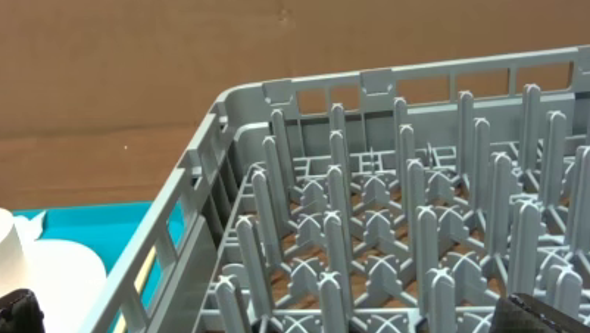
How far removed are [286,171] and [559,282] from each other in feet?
0.91

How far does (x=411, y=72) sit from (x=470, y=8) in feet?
0.54

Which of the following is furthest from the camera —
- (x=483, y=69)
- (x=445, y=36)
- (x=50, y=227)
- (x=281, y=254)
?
(x=445, y=36)

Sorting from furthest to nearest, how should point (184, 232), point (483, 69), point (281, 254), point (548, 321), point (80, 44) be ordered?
point (80, 44) > point (483, 69) > point (281, 254) > point (184, 232) > point (548, 321)

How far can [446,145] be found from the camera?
0.47 meters

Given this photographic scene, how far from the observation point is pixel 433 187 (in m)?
0.41

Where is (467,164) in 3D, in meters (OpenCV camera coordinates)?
(0.154, -0.002, 0.439)

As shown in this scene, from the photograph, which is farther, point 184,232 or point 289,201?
point 289,201

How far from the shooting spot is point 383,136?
47.6 cm

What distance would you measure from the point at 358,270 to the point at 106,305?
18.4 centimetres

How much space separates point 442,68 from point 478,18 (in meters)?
0.15

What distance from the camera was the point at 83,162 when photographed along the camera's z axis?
61.2 cm

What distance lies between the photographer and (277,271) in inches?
14.36

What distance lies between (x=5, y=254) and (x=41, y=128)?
48.3cm

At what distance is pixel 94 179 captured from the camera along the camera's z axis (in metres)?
0.57

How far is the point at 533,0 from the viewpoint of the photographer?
0.53 meters

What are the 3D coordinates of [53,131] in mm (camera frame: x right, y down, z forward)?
(-378, -54, 723)

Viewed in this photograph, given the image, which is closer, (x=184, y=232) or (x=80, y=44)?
(x=184, y=232)

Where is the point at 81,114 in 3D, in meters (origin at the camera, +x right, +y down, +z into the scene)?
(-0.322, -0.079, 0.699)

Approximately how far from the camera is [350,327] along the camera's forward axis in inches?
12.24

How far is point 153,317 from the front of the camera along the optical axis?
266mm

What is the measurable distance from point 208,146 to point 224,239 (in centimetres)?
7.7

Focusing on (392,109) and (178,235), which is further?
(392,109)
